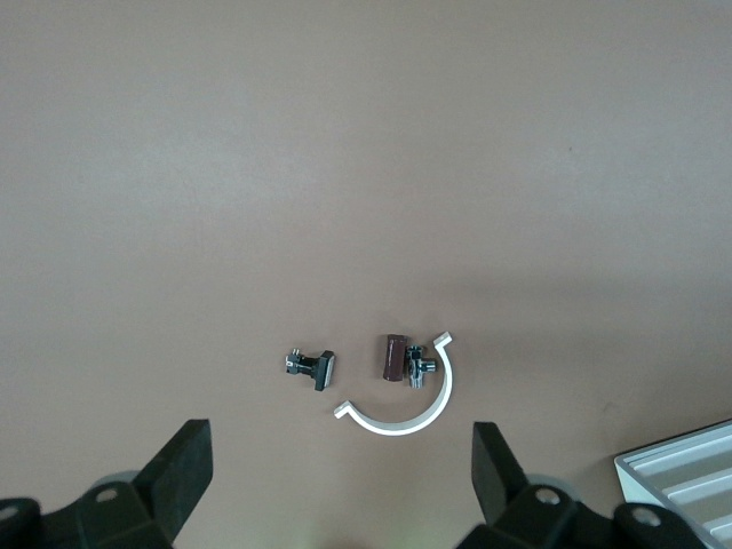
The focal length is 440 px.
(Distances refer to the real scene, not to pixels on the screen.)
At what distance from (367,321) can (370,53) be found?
0.362m

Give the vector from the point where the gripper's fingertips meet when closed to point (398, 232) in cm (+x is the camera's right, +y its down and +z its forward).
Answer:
(5.0, -12.7, 45.1)

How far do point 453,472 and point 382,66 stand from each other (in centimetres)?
58.9

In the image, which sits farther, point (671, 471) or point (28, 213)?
point (671, 471)

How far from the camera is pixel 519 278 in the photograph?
2.060 feet

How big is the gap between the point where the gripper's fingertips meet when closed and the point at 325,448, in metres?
0.529

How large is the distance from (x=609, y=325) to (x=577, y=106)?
311mm

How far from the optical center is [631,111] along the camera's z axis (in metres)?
0.600

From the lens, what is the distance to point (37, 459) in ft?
2.122

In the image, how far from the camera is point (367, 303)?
62.7 cm

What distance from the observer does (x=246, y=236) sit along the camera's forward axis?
0.610m

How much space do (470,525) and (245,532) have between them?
0.346 metres

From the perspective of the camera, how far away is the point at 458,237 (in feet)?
2.026

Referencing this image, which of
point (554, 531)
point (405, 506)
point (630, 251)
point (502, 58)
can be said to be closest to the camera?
point (554, 531)

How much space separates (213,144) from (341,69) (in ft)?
0.650

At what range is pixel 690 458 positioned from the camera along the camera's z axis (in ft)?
2.121

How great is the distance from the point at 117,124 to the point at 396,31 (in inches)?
15.35

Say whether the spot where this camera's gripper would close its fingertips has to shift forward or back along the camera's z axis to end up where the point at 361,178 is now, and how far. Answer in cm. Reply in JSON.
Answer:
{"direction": "forward", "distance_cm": 43.9}

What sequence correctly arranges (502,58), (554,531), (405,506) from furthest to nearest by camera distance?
(405,506) → (502,58) → (554,531)

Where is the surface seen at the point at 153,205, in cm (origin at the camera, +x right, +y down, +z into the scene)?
(-29.4, -10.1, 60.1)

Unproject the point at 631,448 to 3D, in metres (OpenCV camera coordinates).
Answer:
(0.399, 0.258, 0.668)

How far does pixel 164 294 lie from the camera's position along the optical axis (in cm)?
61.9

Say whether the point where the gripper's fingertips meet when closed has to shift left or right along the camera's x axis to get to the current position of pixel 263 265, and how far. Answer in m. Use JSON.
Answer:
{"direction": "left", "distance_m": 0.137}

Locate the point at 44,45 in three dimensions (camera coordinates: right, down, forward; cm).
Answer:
(-42.1, -30.3, 57.0)

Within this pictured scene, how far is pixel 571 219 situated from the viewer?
0.618 meters

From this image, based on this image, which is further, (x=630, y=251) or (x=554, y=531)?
(x=630, y=251)
